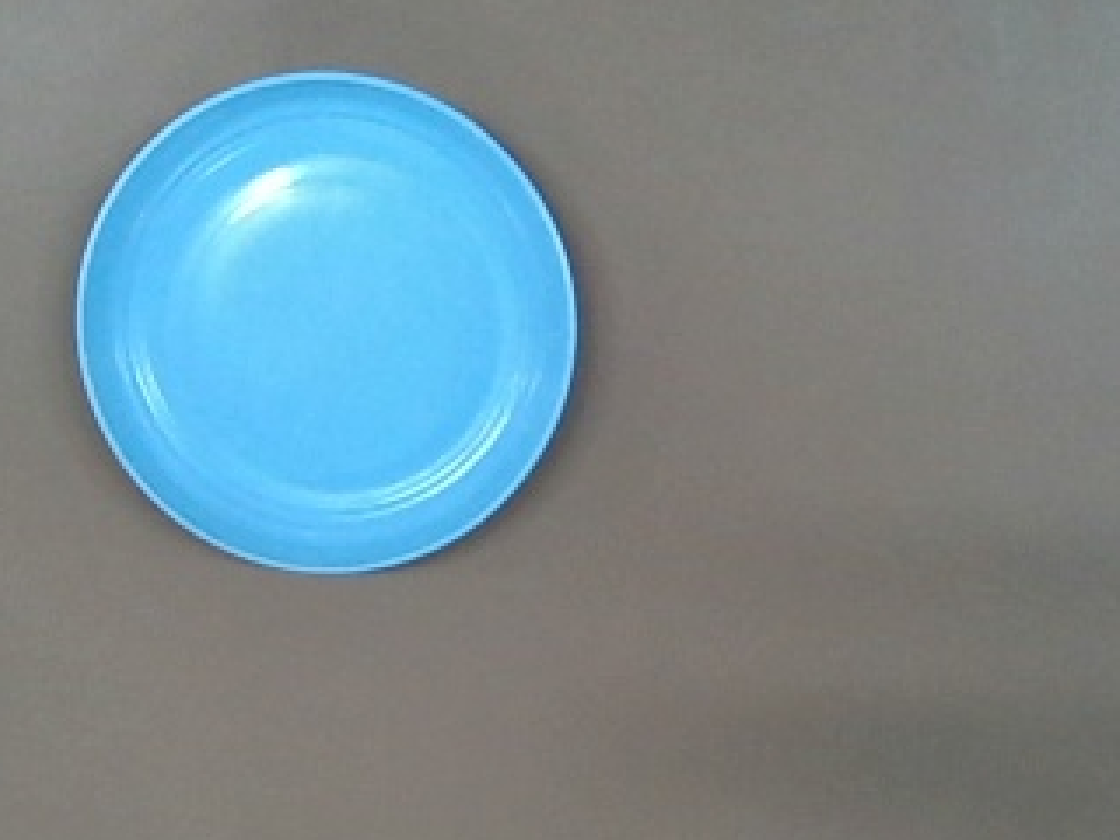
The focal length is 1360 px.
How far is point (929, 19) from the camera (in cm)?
52.9
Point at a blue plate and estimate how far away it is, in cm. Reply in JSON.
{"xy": [327, 274], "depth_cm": 55.0}
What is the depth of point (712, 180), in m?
0.54
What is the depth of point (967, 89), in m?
0.53
